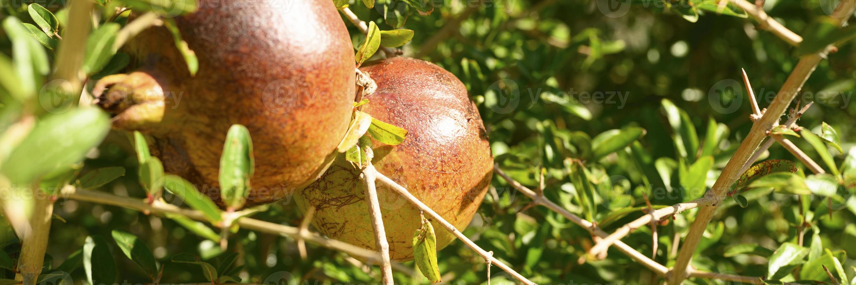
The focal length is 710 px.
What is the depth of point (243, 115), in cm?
25.3
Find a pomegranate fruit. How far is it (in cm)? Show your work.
Position in the image: (411, 163)
Edge pixels: (354, 244), (460, 83)
Span in the image = √((460 - 354)² + (244 - 83)²) = 193 px
Physical span ≈ 8.9 cm
Depth = focal length × physical span / span in the image = 710 × 8.9 / 193 = 32.7 cm
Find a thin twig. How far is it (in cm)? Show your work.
Position in the image: (199, 216)
Edge pixels: (63, 190), (379, 254)
Span in the image = √((379 - 63)² + (254 - 190)²) = 322 px
Physical span ≈ 10.9 cm
Depth = focal length × physical span / span in the image = 710 × 10.9 / 322 = 24.0 cm
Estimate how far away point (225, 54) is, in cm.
24.9
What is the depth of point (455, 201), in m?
0.33
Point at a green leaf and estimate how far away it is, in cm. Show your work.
Position in the image: (236, 166)
Edge pixels: (233, 208), (240, 125)
Span in the image = √((240 - 233)² + (208 - 125)²) = 83 px
Physical span ≈ 2.8 cm
Depth = focal length × physical span / span in the image = 710 × 2.8 / 83 = 24.0 cm
